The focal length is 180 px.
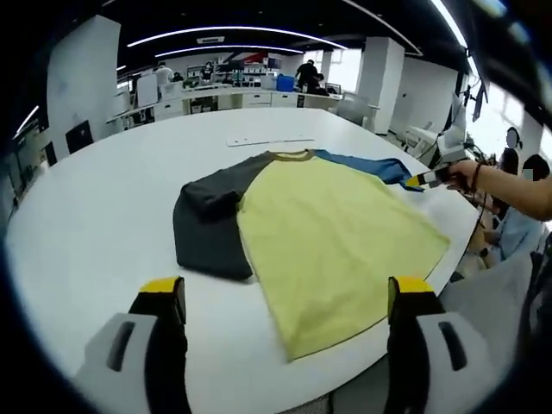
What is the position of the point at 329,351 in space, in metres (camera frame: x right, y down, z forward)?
(0.048, 0.158, 0.140)

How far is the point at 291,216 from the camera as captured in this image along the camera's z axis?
0.956ft

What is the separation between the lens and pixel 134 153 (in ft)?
1.48

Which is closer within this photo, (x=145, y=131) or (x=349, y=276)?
(x=349, y=276)

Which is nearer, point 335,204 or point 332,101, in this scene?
point 335,204

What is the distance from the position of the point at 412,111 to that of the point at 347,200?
5.28m

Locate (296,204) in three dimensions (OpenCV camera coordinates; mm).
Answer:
(21, 4, 316)

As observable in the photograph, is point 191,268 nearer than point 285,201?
Yes

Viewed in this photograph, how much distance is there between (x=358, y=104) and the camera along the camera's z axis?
8.218 ft

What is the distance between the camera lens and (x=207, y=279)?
0.20 m

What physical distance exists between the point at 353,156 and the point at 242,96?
6.763ft

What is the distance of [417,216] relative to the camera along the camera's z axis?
31.9cm

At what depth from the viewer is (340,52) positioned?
172.58 inches

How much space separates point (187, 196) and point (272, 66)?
224.38 inches

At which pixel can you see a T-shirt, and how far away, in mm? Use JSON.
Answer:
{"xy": [328, 233], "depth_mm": 272}

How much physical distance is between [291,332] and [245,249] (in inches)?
4.93

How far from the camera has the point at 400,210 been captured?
13.04 inches

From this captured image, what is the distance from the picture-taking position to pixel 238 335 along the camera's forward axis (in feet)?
0.49
